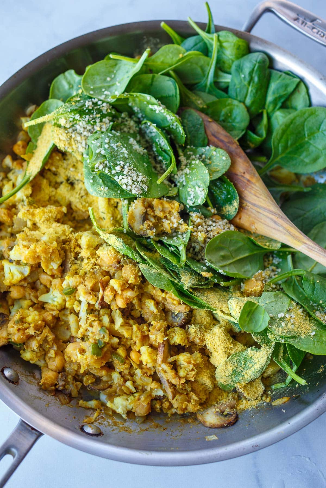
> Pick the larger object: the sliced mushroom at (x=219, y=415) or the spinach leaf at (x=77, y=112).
The spinach leaf
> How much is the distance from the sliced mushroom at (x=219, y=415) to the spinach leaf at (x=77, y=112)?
Approximately 11.5 inches
